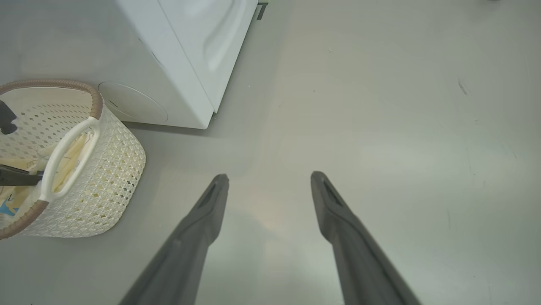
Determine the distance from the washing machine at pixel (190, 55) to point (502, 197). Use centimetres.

52.9

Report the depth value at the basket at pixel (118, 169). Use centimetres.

32.4

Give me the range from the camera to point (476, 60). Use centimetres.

43.9

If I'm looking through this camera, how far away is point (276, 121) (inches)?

15.9

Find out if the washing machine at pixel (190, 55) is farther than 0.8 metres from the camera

no

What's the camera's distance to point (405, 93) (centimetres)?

41.3

